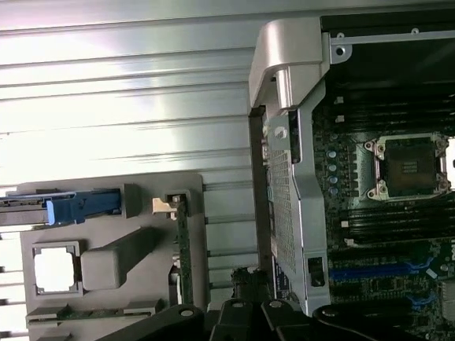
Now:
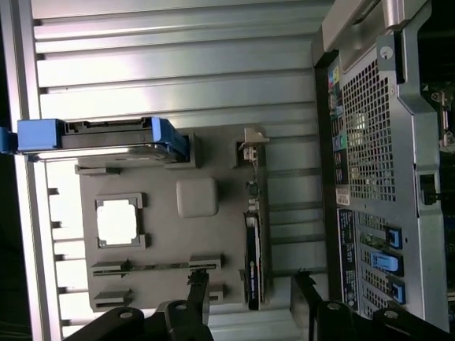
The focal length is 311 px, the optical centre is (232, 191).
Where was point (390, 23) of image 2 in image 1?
[283, 105]
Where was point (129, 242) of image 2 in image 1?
[67, 289]
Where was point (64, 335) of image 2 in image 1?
out of view
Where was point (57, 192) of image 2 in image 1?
out of view
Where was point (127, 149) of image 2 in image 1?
[31, 226]
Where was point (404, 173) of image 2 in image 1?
[298, 251]
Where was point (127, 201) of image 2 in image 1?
[64, 249]
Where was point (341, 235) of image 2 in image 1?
[276, 281]
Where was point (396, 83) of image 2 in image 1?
[291, 163]
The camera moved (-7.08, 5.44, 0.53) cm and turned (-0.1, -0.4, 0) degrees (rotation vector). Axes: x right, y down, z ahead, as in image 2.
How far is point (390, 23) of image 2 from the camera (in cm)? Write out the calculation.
Same point in image 1: (283, 105)
Lens distortion: small
Without the rotation = (283, 105) rotated by (0.1, 0.4, 0) degrees = (285, 104)
Shift in x = 285 - 390 = -105 px
Pixels from centre = 285 - 232 = 53 px
Depth = (focal length * move right - pixels from centre * move ahead) / shift = (311 * (-7.08) - 53 * 0.53) / (-105) = (-2201.88 - 28.09) / (-105) = -2229.97 / (-105) = 21.2 cm
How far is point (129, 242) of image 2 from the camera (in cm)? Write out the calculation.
Same point in image 1: (67, 289)
Lens distortion: small
Without the rotation = (67, 289) rotated by (0.1, 0.4, 0) degrees = (70, 288)
Shift in x = 70 - 129 = -59 px
Pixels from centre = 70 - 232 = -162 px
Depth = (focal length * move right - pixels from centre * move ahead) / shift = (311 * (-7.08) - (-162) * 0.53) / (-59) = (-2201.88 - (-85.86)) / (-59) = -2116.02 / (-59) = 35.9 cm
